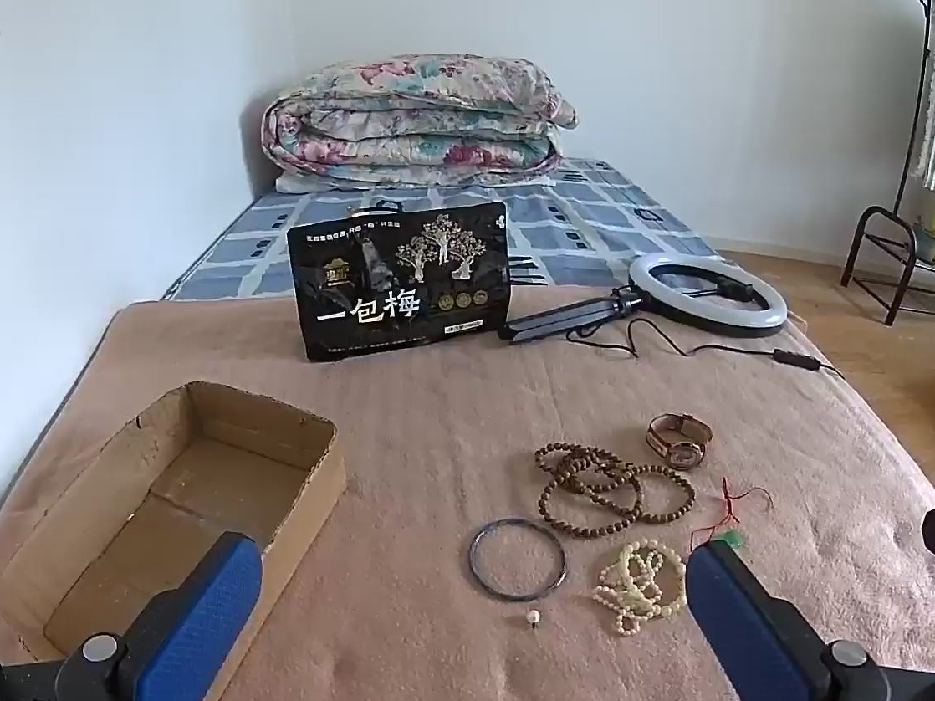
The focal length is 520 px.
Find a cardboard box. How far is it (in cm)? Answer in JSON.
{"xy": [207, 460], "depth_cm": 40.4}
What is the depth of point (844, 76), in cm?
133.6
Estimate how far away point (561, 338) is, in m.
0.597
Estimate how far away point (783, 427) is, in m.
0.469
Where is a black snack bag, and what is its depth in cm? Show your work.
Location: (380, 279)
Opposite edges: (296, 293), (508, 258)
Apparent size = sqrt((508 - 296)^2 + (293 - 258)^2) = 215 px
Real size ≈ 23.2 cm
Depth = focal length * real size / apparent size = 520 * 23.2 / 215 = 56.1 cm
